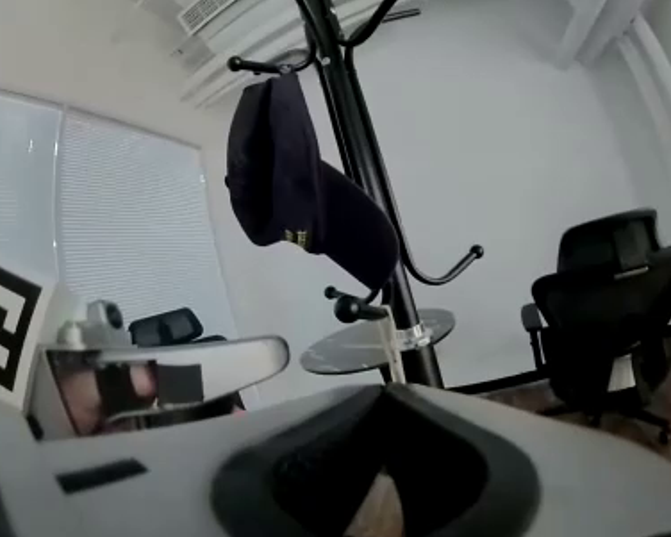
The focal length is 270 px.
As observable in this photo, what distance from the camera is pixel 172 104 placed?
1.854m

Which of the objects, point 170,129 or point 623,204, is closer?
point 623,204

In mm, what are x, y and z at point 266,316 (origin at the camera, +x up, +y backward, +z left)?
(-401, -2248, 575)

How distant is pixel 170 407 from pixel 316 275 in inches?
73.98

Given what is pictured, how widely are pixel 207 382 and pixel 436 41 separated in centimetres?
227.9

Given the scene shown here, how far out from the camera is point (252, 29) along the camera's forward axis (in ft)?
4.854

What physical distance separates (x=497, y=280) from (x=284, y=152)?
158.5 cm

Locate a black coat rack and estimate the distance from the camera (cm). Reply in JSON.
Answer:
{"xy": [338, 63], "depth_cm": 29.7}

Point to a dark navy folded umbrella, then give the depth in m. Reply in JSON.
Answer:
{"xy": [289, 179], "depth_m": 0.250}

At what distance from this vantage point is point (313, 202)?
0.253 m

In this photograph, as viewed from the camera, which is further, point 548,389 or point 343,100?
point 548,389

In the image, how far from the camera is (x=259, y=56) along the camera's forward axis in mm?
1680

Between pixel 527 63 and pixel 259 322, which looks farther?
pixel 259 322

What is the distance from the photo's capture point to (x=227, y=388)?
0.445 ft

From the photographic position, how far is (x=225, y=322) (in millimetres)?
2009

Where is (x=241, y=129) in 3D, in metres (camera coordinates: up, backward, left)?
(0.152, -0.275, 0.108)

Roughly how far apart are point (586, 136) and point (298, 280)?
223.9cm

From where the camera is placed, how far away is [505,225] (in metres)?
1.399

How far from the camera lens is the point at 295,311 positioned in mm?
2109
